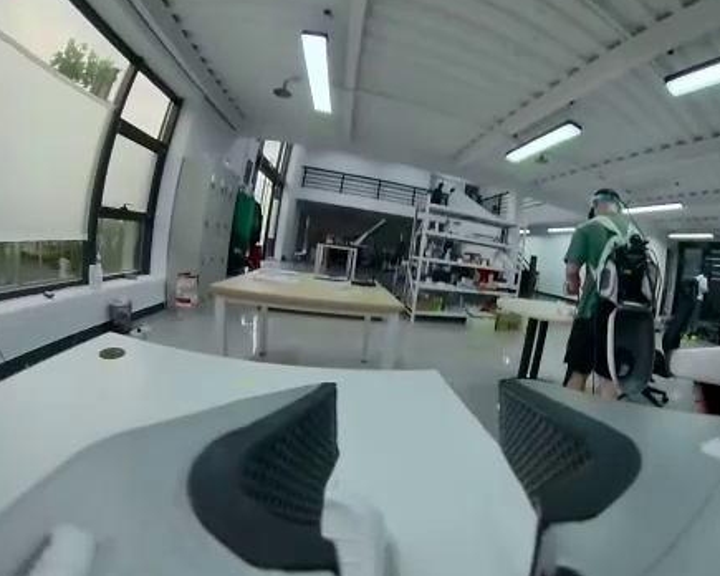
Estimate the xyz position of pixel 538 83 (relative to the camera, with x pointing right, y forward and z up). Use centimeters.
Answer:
(155.2, 144.5, 187.6)

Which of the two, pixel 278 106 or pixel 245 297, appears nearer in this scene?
pixel 245 297

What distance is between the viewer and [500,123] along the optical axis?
2.287 meters

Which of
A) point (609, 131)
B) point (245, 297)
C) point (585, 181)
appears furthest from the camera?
point (585, 181)

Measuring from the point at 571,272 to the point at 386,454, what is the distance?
1.402m

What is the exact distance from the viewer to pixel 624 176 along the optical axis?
2233 millimetres

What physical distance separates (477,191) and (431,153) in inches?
52.67

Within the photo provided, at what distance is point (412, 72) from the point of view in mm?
1857

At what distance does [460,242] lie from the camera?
377.7 centimetres

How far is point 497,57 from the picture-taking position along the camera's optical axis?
1.339 m

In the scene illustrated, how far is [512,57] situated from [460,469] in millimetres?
2579

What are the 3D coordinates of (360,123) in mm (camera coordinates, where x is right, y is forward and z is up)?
(-84, 3138, 2326)

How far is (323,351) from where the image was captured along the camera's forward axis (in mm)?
2461

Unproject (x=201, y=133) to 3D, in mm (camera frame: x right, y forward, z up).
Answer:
(-2118, 2685, 1867)

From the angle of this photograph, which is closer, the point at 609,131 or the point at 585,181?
the point at 609,131

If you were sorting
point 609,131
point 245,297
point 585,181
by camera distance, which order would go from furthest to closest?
point 585,181 > point 609,131 > point 245,297

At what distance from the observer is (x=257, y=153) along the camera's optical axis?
4.355m

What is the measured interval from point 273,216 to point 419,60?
3.545 meters

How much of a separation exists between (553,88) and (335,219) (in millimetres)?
3863

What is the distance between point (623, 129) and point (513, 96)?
139.6cm

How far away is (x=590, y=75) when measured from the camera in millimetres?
999

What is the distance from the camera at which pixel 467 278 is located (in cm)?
391.8

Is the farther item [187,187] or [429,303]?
[429,303]
